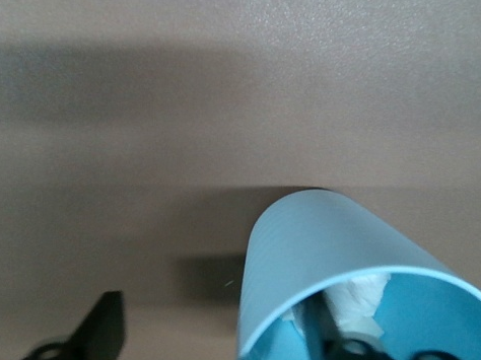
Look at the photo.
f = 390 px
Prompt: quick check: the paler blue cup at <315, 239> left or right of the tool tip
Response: right

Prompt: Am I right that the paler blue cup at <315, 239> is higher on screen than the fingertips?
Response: yes

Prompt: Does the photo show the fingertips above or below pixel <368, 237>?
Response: below

